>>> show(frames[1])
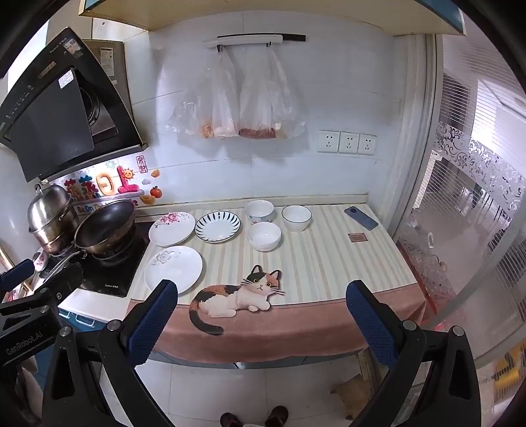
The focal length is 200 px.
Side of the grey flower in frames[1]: left.
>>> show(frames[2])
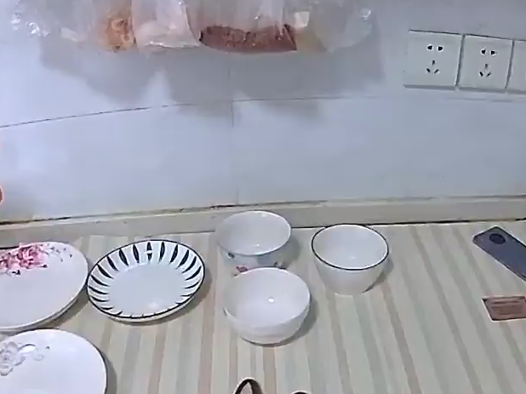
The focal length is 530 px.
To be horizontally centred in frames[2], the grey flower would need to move right.
